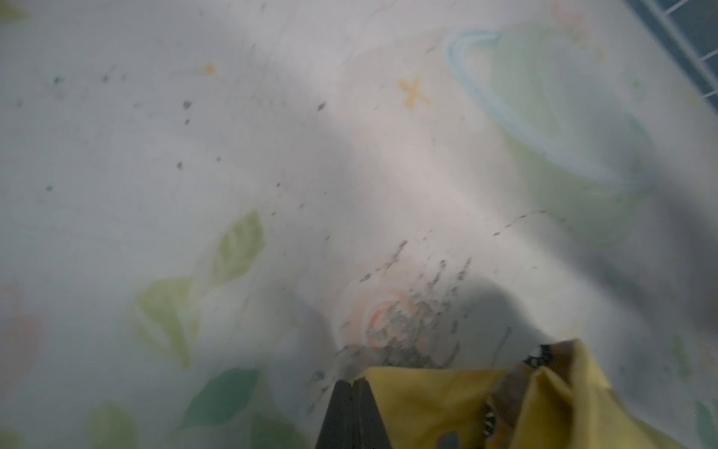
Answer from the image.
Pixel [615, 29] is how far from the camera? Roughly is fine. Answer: 29 centimeters
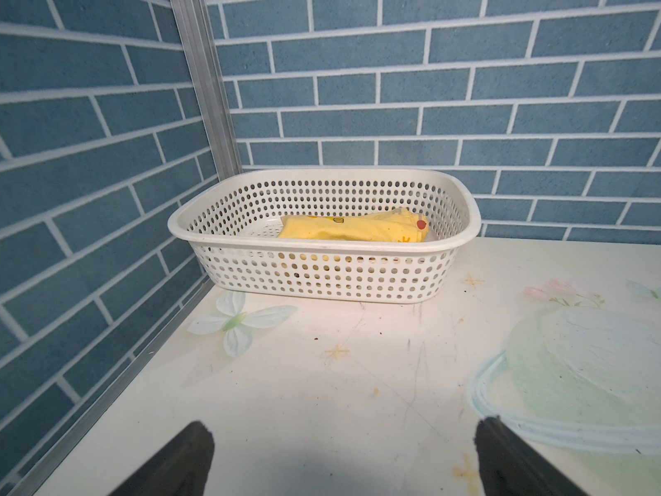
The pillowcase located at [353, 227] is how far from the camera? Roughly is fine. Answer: 36 centimeters
